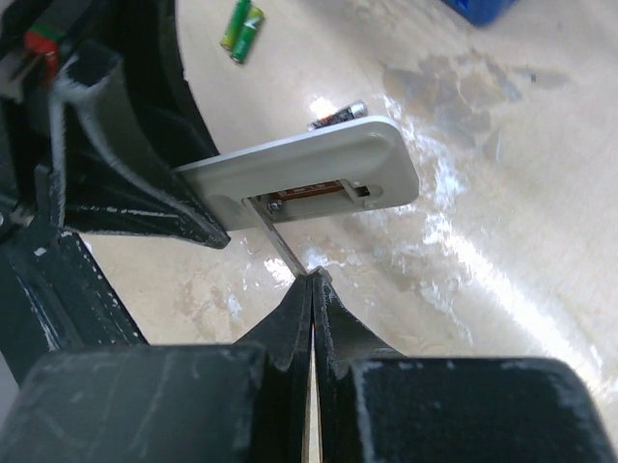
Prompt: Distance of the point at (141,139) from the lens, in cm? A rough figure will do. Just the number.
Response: 14

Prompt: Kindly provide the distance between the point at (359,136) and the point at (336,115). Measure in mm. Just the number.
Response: 128

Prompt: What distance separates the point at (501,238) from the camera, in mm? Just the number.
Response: 235

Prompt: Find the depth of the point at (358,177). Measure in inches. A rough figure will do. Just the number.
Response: 6

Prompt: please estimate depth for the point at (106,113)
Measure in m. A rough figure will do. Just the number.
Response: 0.12

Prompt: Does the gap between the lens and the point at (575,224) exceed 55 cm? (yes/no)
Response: No.

